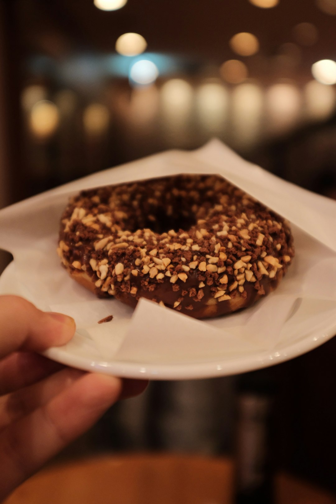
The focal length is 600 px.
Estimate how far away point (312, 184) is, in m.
0.32
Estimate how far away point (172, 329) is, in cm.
19.3
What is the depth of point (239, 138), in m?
0.33
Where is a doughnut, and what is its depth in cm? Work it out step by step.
Location: (176, 243)
Edges: (59, 233), (293, 253)
Apparent size = sqrt((293 - 59)^2 + (253 - 233)^2) = 235 px
Real size ≈ 8.8 cm
Depth = focal length * real size / apparent size = 600 * 8.8 / 235 = 22.5 cm
